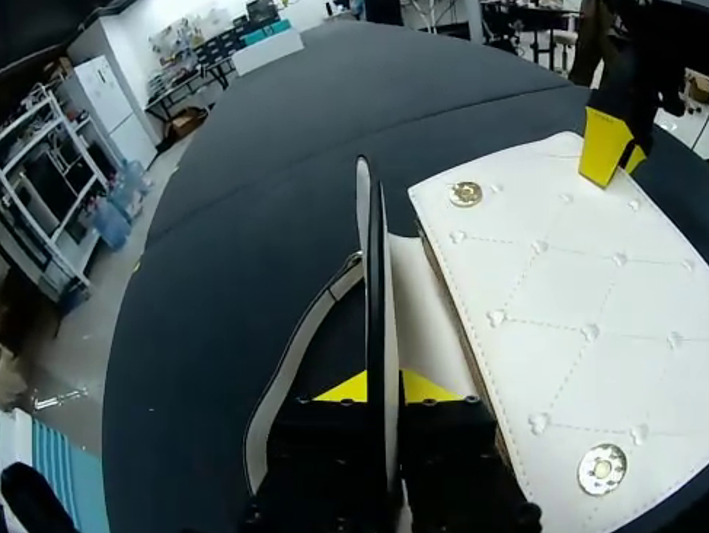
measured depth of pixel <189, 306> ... 25.6 cm
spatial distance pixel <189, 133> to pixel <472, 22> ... 450.4 cm
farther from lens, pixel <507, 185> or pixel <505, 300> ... pixel <507, 185>
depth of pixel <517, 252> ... 13.1 cm
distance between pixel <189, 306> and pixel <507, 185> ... 27.3 cm
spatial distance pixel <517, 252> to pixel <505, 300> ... 2.6 cm
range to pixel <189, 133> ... 429.2 cm
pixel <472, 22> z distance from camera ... 166.6 cm
